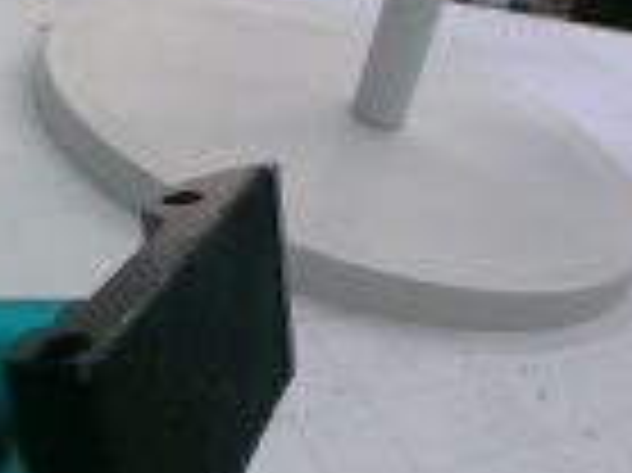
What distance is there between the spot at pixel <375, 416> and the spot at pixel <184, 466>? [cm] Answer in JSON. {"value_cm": 14.4}
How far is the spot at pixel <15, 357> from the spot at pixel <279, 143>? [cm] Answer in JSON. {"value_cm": 23.4}
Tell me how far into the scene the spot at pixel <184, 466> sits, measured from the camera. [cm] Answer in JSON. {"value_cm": 8.2}
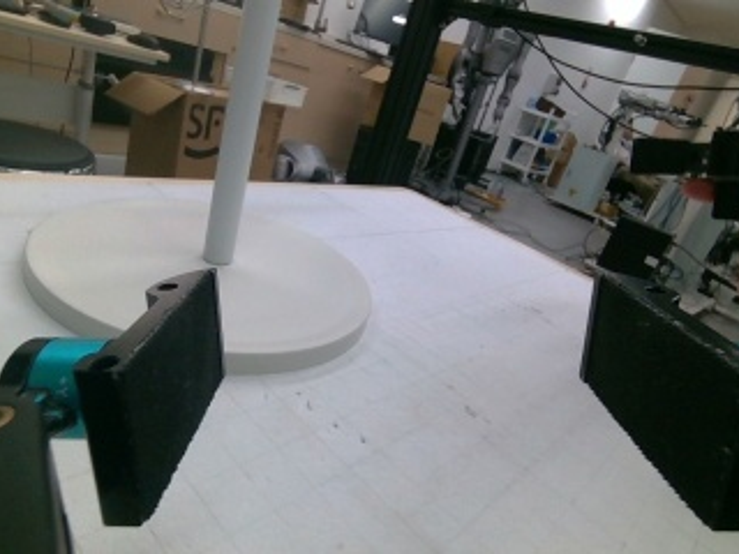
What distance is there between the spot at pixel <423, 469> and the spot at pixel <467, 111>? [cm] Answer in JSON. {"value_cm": 346.0}
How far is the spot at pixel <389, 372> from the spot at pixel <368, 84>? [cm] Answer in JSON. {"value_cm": 313.3}
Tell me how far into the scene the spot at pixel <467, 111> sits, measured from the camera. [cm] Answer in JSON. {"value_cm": 340.4}
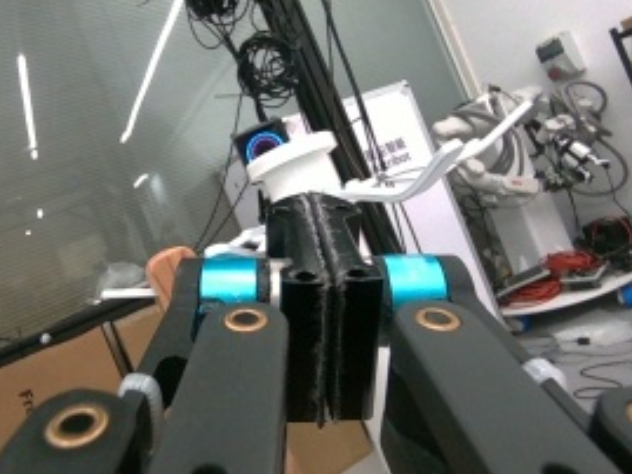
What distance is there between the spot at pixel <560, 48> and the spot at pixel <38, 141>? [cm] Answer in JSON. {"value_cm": 310.1}
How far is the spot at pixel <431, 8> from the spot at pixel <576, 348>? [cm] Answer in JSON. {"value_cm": 250.1}
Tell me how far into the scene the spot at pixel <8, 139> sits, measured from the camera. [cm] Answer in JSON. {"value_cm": 253.7}
